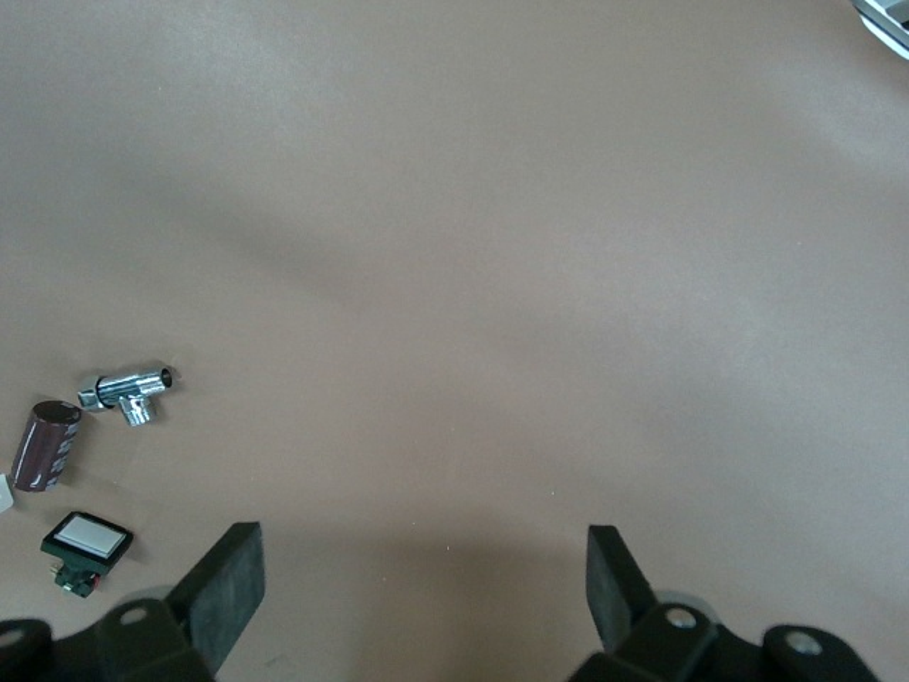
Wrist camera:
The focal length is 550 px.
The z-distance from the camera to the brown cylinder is 38.2 cm.
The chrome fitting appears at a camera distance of 38.3 cm.
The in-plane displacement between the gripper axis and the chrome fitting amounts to 22.2 cm to the left and 1.2 cm up.
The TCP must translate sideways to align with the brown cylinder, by 27.6 cm to the left.
